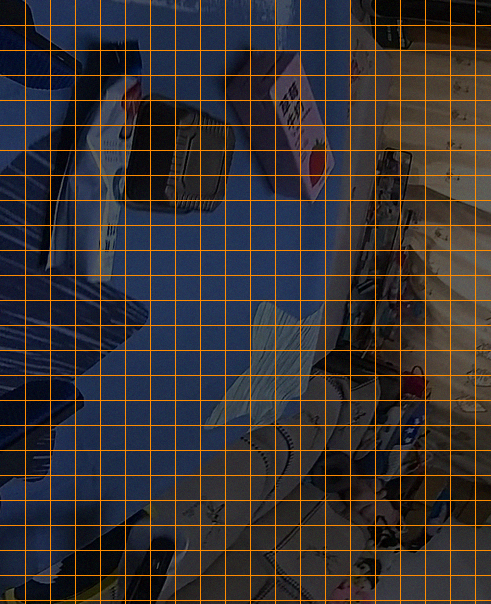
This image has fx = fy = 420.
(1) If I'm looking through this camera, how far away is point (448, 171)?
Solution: Approx. 96.8 inches.
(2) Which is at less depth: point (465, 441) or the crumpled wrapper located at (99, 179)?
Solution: The crumpled wrapper located at (99, 179).
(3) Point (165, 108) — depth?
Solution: Approx. 8.3 inches.
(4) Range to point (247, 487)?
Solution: Approx. 55.4 inches.
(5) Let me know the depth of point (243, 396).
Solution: Approx. 18.2 inches.
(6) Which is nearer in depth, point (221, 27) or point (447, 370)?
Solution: Point (221, 27).
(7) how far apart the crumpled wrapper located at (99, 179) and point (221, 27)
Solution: Approx. 5.8 inches.
